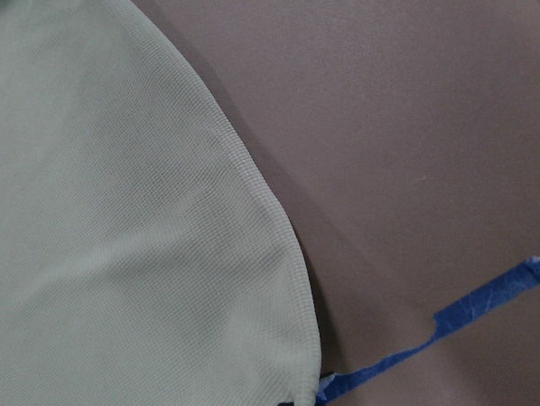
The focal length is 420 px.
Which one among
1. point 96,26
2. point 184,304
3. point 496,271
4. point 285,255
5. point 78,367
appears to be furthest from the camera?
point 96,26

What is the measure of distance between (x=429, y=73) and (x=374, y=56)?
28 mm

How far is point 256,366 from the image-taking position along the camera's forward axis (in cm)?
19.5

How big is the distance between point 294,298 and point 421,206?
7.1cm

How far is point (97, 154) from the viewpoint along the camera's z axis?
262mm

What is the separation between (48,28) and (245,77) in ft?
0.541

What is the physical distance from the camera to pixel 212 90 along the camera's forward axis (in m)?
0.238

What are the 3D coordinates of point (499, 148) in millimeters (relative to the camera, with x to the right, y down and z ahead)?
(99, -23, 181)

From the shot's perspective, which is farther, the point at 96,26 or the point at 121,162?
the point at 96,26

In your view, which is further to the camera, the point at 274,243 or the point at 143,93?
the point at 143,93

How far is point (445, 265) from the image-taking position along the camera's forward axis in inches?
7.20

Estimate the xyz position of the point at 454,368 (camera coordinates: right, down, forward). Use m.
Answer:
(0.078, 0.070, 0.177)

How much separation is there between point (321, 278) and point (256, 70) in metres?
0.117

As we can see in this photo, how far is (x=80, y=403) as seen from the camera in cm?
24.4

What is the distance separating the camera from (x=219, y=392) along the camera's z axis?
0.208 m

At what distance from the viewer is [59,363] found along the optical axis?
254 millimetres

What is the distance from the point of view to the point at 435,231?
18.6cm

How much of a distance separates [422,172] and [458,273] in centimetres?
4.7

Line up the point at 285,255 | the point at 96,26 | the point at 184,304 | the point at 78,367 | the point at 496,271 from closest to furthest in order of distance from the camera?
the point at 496,271
the point at 285,255
the point at 184,304
the point at 78,367
the point at 96,26

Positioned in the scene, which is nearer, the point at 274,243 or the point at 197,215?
the point at 274,243

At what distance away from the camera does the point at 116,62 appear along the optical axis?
0.869ft

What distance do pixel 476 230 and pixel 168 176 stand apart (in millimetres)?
161

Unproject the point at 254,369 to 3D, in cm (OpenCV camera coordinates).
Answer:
(-0.7, 7.8, 19.6)
